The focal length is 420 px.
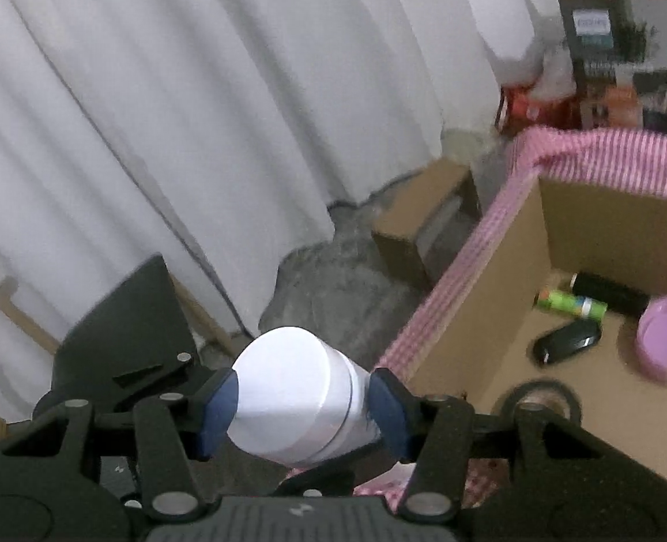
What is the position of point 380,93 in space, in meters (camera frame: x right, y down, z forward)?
(0.157, -0.573, 1.305)

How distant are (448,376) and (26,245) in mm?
966

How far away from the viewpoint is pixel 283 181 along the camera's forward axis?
1238mm

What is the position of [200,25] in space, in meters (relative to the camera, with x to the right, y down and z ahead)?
(-0.322, -0.615, 0.911)

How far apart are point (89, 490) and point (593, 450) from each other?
87mm

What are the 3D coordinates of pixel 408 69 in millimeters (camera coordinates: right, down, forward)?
(261, -677, 1326)

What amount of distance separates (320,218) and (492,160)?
0.607 metres

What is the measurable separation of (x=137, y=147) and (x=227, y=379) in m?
0.954

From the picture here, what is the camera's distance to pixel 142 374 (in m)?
0.200

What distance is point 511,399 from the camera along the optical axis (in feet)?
1.065

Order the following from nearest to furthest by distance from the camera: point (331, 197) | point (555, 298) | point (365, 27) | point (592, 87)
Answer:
point (555, 298) < point (592, 87) < point (365, 27) < point (331, 197)

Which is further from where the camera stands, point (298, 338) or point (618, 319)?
point (618, 319)

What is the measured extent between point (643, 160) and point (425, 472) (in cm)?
53.6

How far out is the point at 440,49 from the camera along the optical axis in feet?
4.430

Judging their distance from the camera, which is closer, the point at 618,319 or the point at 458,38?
the point at 618,319

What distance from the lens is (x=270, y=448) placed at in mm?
124

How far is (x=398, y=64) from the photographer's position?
4.206 ft

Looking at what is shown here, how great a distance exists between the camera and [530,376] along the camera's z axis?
13.69 inches

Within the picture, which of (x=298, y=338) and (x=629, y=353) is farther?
(x=629, y=353)

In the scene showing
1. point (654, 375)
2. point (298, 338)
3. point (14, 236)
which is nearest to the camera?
point (298, 338)

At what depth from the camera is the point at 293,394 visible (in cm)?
12.9

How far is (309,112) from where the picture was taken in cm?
119.5

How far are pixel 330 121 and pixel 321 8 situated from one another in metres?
0.352
